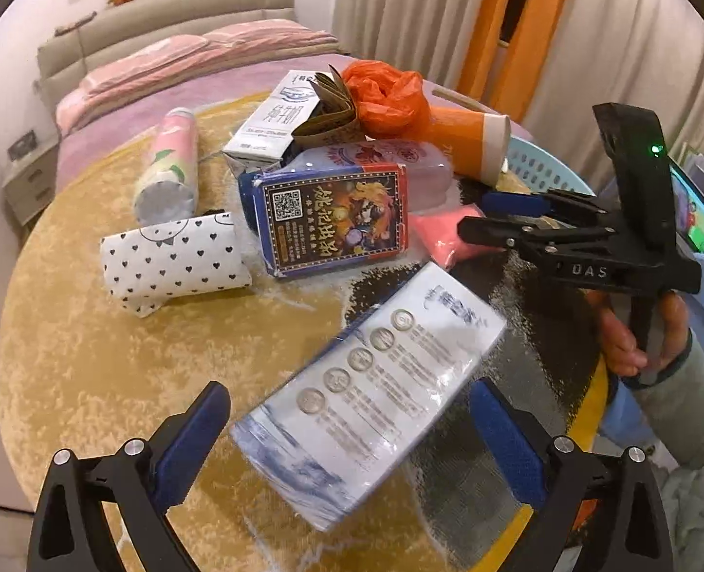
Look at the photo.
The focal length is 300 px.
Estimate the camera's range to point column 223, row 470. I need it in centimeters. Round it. 12
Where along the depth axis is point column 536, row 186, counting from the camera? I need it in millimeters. 512
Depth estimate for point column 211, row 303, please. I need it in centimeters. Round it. 17
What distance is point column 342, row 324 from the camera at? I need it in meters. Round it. 0.17
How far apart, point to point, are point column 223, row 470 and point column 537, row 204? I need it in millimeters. 286
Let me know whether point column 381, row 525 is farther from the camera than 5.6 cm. Yes.
